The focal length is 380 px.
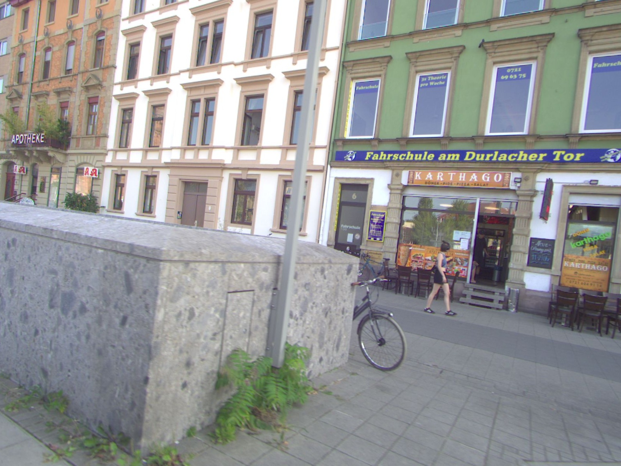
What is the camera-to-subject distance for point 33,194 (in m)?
25.7

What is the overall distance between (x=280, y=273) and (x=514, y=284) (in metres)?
10.0

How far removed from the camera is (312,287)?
3.76m

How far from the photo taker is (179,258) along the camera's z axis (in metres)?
2.30

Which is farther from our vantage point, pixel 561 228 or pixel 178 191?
pixel 178 191

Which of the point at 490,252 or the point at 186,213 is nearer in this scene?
the point at 490,252

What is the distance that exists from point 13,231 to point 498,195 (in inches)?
470

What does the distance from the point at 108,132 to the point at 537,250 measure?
70.3 feet

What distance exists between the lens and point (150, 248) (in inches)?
89.0

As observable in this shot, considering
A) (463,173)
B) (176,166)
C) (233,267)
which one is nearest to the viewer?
(233,267)

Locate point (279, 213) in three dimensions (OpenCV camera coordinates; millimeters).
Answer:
(-1282, -772, 15429)

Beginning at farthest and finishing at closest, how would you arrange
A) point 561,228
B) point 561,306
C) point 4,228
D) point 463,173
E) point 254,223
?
point 254,223, point 463,173, point 561,228, point 561,306, point 4,228

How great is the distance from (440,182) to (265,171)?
704 cm

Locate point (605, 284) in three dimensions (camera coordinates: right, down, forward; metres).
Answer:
(7.89, 1.34, 10.43)

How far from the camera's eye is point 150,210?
19.5 metres

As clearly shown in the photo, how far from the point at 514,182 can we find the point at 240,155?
10600 millimetres

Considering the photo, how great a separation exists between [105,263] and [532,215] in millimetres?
11562

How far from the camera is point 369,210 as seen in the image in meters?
13.5

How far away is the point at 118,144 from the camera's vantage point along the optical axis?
21.1m

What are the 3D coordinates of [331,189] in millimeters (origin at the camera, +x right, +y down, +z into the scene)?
(760, -1537, 14315)

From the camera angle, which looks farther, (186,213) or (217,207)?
(186,213)

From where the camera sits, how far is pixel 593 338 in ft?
27.8

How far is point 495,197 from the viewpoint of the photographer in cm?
1182
